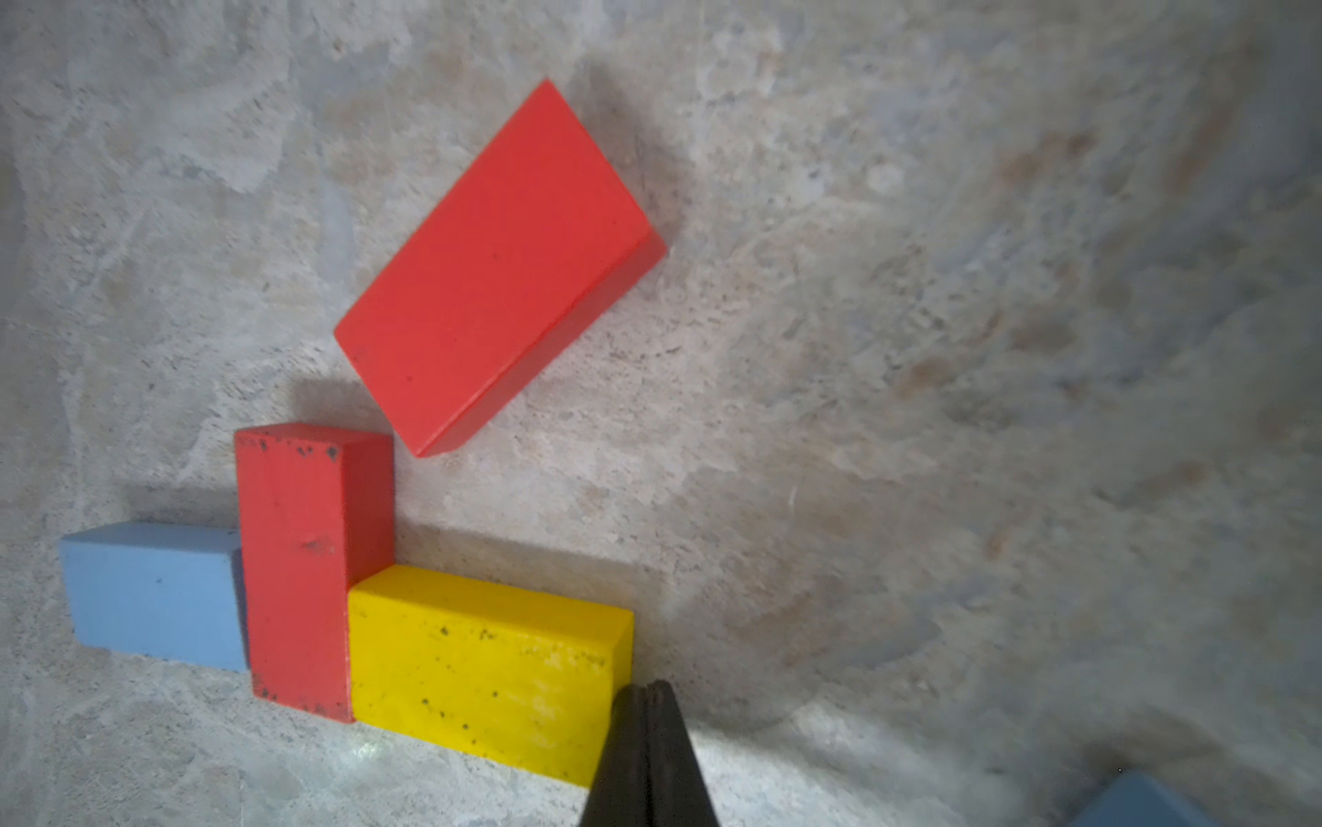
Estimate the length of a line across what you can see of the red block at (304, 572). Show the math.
True span ≈ 3.2 cm
Edge pixels: (243, 574), (378, 571)
Apparent span = √((378 − 243)² + (574 − 571)²) = 135 px
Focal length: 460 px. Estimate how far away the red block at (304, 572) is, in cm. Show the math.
Depth = focal length × true span ÷ apparent span = 460 × 3.2 ÷ 135 = 10.9 cm
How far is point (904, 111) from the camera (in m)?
0.076
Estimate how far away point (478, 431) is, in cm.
10.5
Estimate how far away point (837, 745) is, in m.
0.094
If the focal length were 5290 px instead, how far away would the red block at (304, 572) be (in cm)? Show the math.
Depth = focal length × true span ÷ apparent span = 5290 × 3.2 ÷ 135 = 125.4 cm
